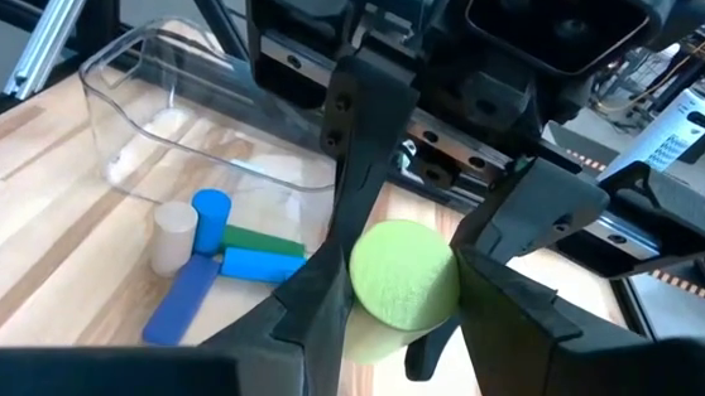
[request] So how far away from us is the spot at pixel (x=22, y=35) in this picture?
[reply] 47.2 centimeters
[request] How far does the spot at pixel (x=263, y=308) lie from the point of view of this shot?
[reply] 7.0 centimeters
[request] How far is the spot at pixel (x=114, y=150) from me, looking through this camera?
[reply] 40.4 centimeters
